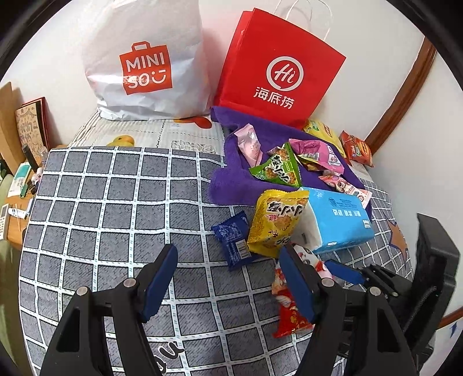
- Measure the red paper bag located at (278,71) to the yellow packet located at (278,209), straight line. [inches] Tell me briefly.
- Estimated: 11.8 inches.
- Checking: how far is the yellow packet located at (278,209) from my camera right now, in inches? Tell me briefly.
- Its depth is about 7.6 inches.
- Give the true size of the yellow packet located at (278,209) along its longest axis. [inches] Tell me briefly.
- Roughly 3.2 inches at its longest.
- Based on this photo, what's the distance between the green packet located at (280,169) and the white plastic bag located at (161,57), in inches? Tell me briefly.
- roughly 10.6 inches
